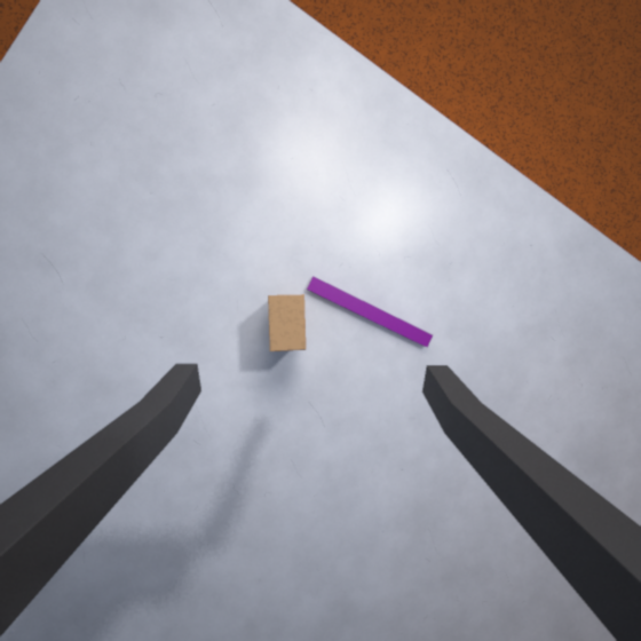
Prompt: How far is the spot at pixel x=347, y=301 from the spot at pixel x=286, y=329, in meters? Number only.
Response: 0.09

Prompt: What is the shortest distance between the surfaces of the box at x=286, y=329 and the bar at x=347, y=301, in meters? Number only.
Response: 0.01

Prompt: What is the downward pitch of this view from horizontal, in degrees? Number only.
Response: 82

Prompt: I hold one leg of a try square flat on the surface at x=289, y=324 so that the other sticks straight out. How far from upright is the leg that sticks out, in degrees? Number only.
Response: 0

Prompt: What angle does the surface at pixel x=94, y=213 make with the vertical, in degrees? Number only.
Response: 90

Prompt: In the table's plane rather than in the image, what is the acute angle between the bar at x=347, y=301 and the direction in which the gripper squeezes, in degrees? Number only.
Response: 25

